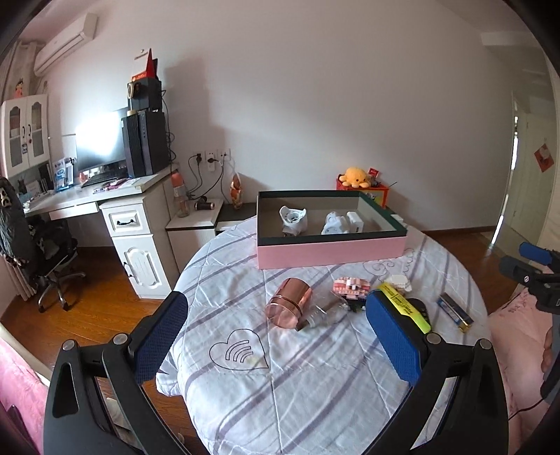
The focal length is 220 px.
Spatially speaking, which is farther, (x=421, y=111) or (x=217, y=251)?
(x=421, y=111)

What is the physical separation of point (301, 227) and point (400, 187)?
1508 millimetres

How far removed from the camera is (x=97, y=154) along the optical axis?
3.502 ft

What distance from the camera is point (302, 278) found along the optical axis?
0.34 meters

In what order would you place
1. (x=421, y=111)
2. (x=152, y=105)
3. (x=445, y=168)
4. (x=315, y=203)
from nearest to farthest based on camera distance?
(x=315, y=203), (x=152, y=105), (x=421, y=111), (x=445, y=168)

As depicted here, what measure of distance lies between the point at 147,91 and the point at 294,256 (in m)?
1.20

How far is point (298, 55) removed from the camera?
1.06 meters

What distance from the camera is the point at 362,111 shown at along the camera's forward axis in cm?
124.7

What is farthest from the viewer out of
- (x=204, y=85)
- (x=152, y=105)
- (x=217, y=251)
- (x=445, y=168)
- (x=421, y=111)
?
(x=445, y=168)

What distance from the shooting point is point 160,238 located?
1059mm

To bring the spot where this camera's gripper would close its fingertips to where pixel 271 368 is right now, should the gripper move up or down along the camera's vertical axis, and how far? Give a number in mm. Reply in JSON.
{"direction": "down", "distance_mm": 112}

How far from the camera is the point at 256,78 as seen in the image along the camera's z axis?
111.5 cm

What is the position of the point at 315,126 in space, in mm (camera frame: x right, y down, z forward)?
(270, -688, 1288)

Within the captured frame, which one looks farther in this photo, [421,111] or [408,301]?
[421,111]

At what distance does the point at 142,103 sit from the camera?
0.88 m

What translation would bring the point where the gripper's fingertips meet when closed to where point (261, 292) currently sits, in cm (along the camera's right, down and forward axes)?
(-2.0, 5.6, 17.8)

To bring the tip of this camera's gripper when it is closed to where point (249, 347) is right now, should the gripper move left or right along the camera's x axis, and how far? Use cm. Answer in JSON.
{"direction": "left", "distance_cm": 2.9}

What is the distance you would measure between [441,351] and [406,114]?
179.6cm

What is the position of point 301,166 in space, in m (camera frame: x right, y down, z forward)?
(0.178, -0.436, 1.407)

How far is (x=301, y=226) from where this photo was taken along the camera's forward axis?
42.5cm

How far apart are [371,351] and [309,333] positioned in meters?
0.08

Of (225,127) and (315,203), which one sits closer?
(315,203)

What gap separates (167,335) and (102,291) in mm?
1679

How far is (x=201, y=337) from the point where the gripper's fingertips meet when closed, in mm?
165

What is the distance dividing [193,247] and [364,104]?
4.811 feet

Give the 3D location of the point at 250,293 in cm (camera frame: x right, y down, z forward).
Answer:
(-3.6, 9.2, 30.3)

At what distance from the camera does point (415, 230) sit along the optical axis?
0.46 metres
